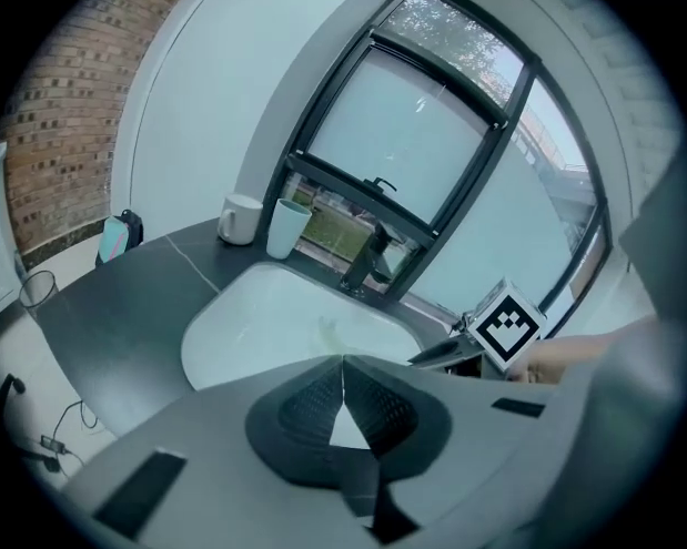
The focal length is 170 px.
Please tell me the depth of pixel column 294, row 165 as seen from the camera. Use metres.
The range from the camera to pixel column 294, row 165 is 1.087 metres.
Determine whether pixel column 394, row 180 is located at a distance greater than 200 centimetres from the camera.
No
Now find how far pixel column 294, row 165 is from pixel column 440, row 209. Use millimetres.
The segment joining pixel column 440, row 209 and pixel column 294, row 165 has a length of 1273 millimetres.
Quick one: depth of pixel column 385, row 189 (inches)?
The range from the camera to pixel column 385, row 189 is 50.1 inches.
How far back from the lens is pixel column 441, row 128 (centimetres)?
Along the camera's viewing axis, pixel column 441, row 128 is 100.1 centimetres out.
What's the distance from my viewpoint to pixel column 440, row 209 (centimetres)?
The z-distance from the camera to pixel column 440, row 209 is 132.6 centimetres.
